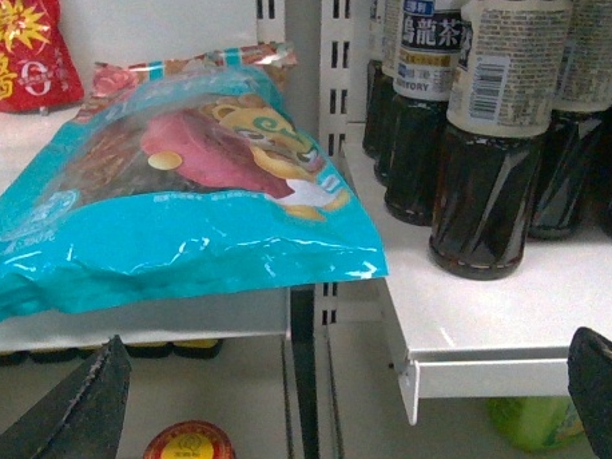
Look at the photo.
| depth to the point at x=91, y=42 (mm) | 535 |
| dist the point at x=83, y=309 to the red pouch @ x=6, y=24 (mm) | 391 |
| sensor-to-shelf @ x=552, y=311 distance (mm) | 334 |
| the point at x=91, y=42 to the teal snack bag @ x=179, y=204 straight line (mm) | 359 |
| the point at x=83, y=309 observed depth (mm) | 246 |
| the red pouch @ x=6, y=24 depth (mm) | 504 |
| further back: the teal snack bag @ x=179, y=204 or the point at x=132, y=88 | point at x=132, y=88 |
